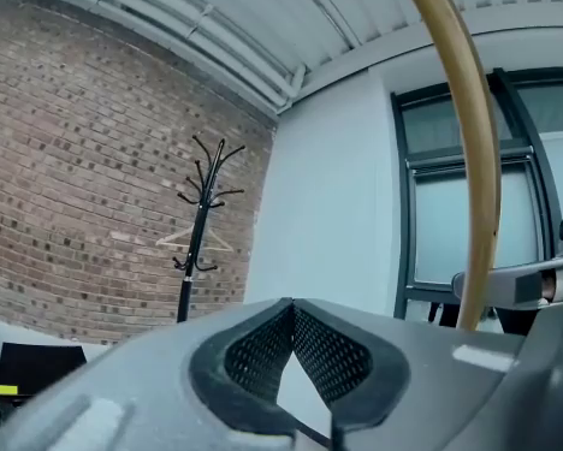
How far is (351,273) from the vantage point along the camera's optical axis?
898mm

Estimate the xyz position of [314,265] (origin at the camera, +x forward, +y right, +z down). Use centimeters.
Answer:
(108.1, 19.9, 24.3)

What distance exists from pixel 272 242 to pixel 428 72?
1784mm

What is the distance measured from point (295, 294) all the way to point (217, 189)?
0.95 meters

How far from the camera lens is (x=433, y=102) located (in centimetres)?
101.9

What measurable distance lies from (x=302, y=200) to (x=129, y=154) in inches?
47.06

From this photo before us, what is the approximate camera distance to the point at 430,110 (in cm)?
104.5

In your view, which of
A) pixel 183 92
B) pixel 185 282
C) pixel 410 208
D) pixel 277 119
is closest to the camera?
pixel 185 282

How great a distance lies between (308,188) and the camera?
125.5 centimetres

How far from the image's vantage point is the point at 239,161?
147.7cm

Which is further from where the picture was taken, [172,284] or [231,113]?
[231,113]

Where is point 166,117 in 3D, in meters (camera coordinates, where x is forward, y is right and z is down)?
(1.031, -0.817, -0.749)

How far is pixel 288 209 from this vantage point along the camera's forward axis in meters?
1.35

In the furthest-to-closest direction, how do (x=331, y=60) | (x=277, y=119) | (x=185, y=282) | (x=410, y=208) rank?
(x=277, y=119) > (x=331, y=60) > (x=410, y=208) > (x=185, y=282)

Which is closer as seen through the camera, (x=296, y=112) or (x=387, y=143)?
(x=387, y=143)

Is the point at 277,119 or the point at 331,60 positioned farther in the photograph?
the point at 277,119

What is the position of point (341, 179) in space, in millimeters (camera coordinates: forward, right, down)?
(1073, 371, -284)

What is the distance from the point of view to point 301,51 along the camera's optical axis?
3.872 feet

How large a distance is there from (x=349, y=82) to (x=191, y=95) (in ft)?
4.20

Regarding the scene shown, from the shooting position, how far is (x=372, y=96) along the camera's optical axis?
1002 mm

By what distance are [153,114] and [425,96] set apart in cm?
204.8

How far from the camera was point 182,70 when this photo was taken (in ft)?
3.43

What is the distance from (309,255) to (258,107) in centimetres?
149.6
